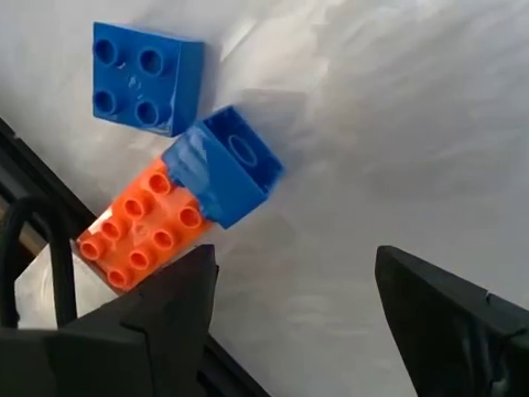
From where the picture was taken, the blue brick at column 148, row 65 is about 11.6 cm away.
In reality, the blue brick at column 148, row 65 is 3.6 cm wide.
